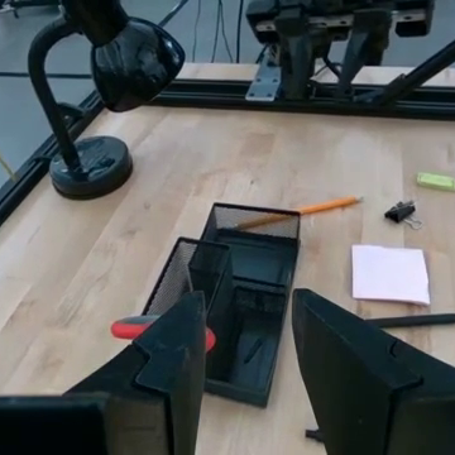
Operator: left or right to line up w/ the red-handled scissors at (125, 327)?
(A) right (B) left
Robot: B
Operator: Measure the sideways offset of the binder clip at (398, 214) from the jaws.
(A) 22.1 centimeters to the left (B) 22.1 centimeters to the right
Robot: B
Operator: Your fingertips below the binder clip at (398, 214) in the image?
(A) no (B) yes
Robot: B
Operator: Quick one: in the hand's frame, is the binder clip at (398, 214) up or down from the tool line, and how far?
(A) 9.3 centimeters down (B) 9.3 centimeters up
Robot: A
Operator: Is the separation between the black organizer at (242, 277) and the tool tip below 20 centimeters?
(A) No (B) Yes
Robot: A
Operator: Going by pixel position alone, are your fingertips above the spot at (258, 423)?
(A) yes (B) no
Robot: A
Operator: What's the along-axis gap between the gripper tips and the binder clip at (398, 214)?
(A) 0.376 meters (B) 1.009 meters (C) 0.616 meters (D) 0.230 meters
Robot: A
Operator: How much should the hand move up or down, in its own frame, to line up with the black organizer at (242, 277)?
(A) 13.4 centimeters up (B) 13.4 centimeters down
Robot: B
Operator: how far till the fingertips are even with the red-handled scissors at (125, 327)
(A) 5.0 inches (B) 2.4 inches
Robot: A
